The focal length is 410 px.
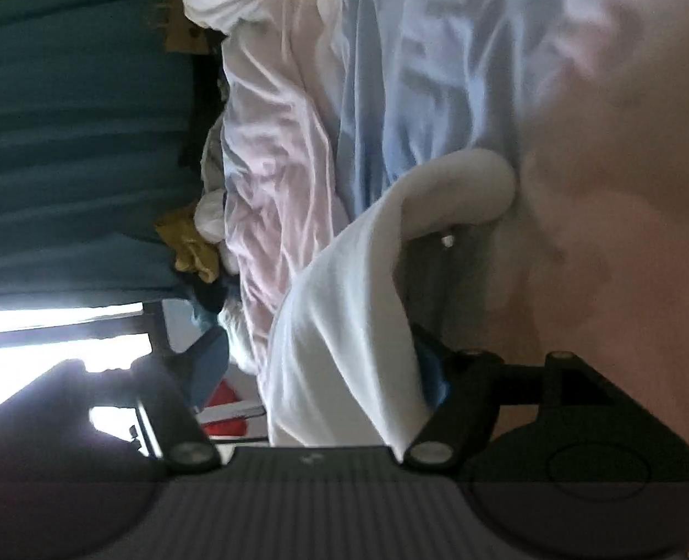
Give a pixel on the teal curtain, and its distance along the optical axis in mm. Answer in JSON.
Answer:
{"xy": [21, 128], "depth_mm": 1207}

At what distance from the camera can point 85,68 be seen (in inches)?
50.74

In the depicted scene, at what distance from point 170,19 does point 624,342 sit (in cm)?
163.9

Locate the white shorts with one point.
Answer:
[345, 315]

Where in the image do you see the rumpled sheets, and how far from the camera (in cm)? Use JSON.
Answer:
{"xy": [417, 51], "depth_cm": 21.3}

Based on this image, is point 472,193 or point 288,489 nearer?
point 288,489

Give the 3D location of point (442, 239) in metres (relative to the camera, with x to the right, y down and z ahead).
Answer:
(0.053, -0.021, 0.215)

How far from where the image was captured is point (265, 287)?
1.624 feet

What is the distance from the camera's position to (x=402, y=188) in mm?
132

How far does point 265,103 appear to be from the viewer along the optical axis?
419 mm

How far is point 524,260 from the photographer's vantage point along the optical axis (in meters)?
0.181

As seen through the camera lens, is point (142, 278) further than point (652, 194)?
Yes

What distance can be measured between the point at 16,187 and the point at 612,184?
71.75 inches

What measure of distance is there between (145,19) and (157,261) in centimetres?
106.6

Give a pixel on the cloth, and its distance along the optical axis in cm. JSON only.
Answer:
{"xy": [466, 189], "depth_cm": 14.8}

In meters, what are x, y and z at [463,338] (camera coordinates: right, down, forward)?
(0.066, 0.033, 0.221)

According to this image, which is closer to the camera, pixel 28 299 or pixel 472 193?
pixel 472 193

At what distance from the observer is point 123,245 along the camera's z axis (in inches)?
55.80

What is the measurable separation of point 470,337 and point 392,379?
4.85 inches

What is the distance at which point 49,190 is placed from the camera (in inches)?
51.24

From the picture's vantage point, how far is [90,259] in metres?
1.367
